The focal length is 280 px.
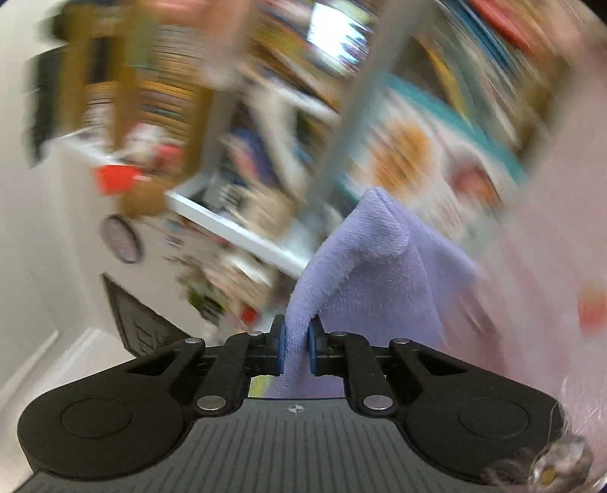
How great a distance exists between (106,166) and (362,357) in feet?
2.457

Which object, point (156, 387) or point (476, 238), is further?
point (476, 238)

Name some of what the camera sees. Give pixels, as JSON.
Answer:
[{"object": "white wall", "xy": [38, 228]}, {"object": "shelves", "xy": [266, 152]}, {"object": "cloth", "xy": [375, 265]}]

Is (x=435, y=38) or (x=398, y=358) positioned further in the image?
(x=435, y=38)

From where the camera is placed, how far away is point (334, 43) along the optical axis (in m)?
0.377

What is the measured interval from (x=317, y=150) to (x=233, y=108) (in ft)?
0.673

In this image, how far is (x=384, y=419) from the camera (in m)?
0.050

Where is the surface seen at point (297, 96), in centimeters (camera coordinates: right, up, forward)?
(0.8, 28.2, 45.7)

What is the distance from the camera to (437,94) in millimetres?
383

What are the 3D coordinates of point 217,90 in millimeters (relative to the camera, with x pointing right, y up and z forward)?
(-165, 355, 532)

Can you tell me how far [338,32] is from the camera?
0.358m

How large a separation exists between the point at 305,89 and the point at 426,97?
21.5 centimetres

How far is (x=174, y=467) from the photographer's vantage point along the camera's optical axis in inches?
1.39

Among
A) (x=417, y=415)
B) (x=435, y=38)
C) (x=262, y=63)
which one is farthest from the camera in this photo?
(x=262, y=63)

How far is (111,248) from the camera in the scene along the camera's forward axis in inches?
52.46

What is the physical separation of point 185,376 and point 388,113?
18.87 inches

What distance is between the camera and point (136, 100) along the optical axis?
1.923 ft

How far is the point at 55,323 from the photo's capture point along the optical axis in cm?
146.1
